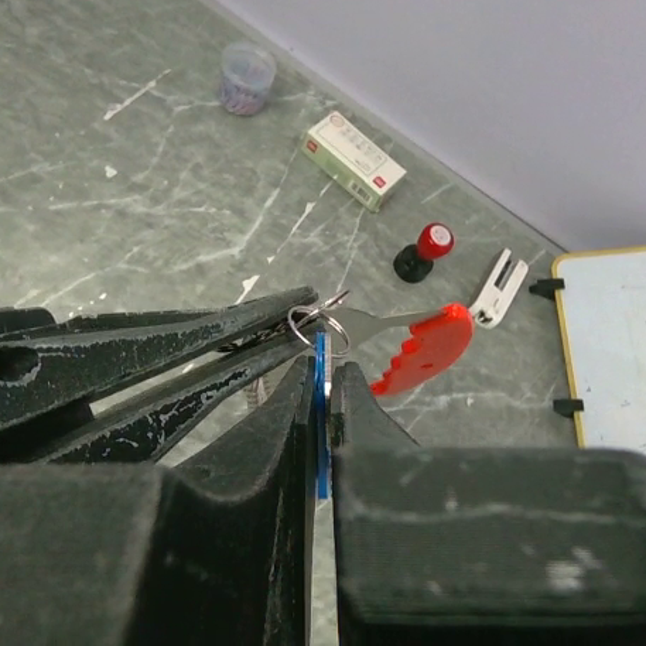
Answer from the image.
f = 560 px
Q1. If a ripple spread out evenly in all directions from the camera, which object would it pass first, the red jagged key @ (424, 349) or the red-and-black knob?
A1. the red jagged key

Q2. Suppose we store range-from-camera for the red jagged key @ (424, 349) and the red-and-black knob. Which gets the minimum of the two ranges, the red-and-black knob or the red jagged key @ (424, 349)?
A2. the red jagged key

